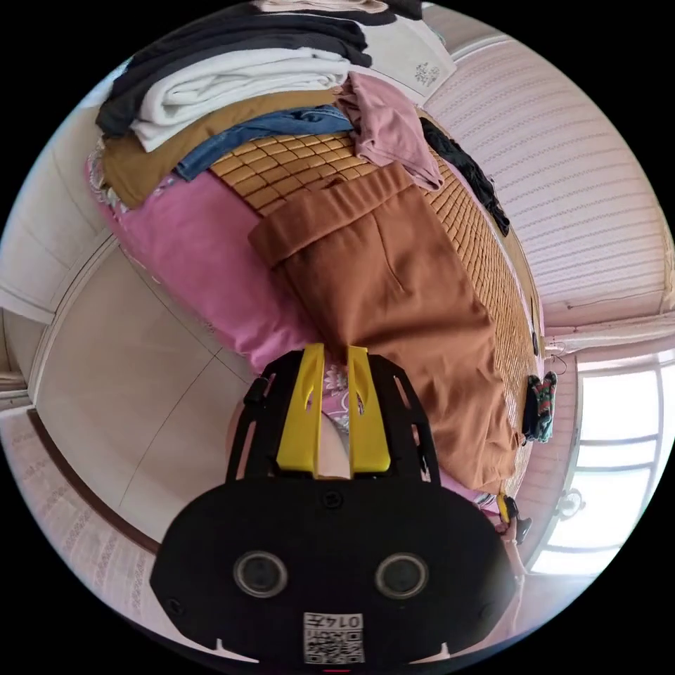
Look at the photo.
30 centimeters — is the point at (346, 204) closer than that to the camera?
Yes.
distance camera the point at (226, 322)
Round it.
18 centimeters.
Would you say the point at (489, 270) is behind the point at (223, 323), depth-wise, from the camera's view?
Yes.
Compute the depth difference, the point at (486, 285) minus the point at (310, 315). Round it.
30 centimeters.
Distance of the point at (281, 216) from the lens? Round it.
13 centimeters.
Please give distance of the point at (281, 216) from the point at (346, 204). Round it.
6 centimeters.
